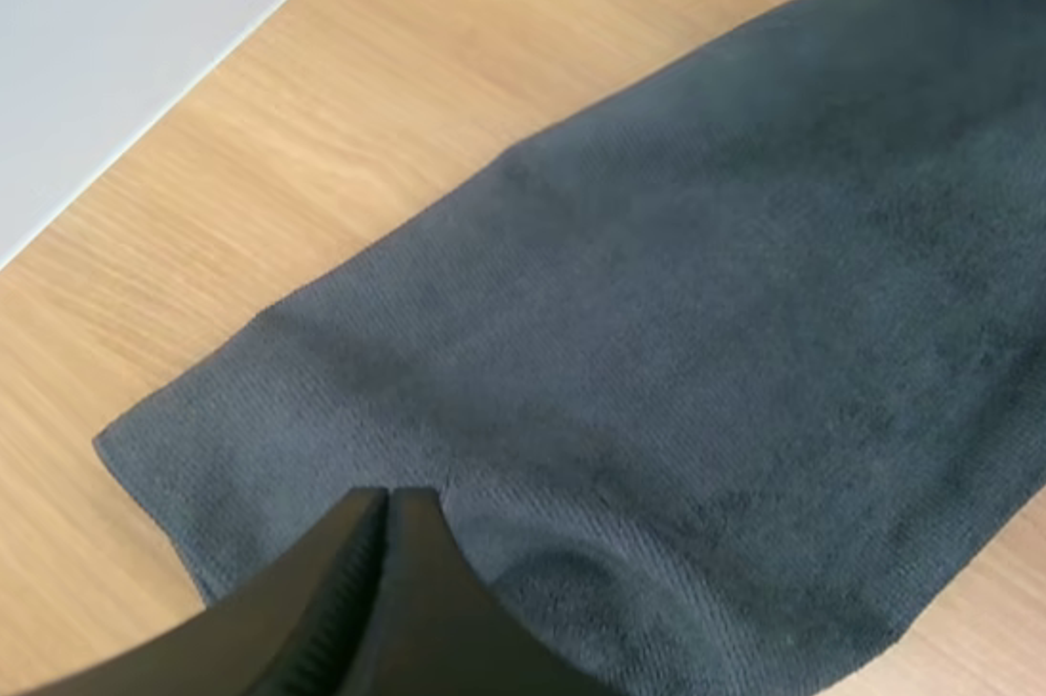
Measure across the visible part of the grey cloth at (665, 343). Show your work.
Physical span ≈ 20.9 cm
Opposite edges: (518, 145), (888, 643)
Apparent span = √((888 - 518)² + (643 - 145)²) = 620 px
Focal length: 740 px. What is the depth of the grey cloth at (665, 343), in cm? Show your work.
Distance from the camera = focal length · physical span / apparent span = 740 · 20.9 / 620 = 24.9 cm
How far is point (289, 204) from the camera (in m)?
0.286
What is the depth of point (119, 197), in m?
0.288
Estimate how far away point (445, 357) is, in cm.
25.8
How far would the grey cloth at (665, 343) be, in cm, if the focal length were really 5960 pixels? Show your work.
Distance from the camera = focal length · physical span / apparent span = 5960 · 20.9 / 620 = 200.9 cm
